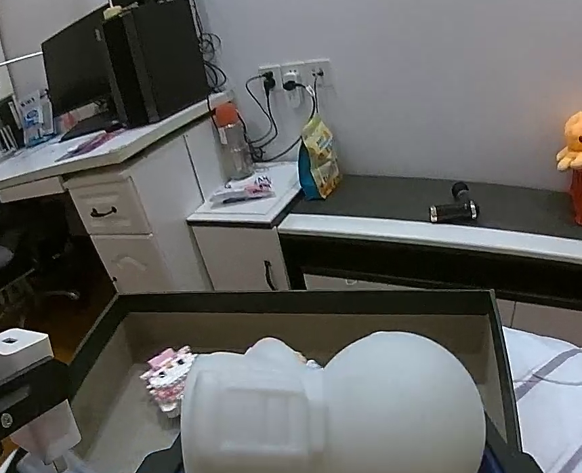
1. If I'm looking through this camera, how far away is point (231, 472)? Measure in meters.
About 0.074 m from the camera.
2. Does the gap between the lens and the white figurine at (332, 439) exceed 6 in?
no
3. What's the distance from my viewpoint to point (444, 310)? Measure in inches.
9.7 in.
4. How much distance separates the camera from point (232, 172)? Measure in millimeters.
Estimated at 1403 mm.
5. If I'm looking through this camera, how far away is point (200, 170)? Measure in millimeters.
1292 mm from the camera.
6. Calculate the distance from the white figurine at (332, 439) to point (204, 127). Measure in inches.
Around 51.4 in, point to point.
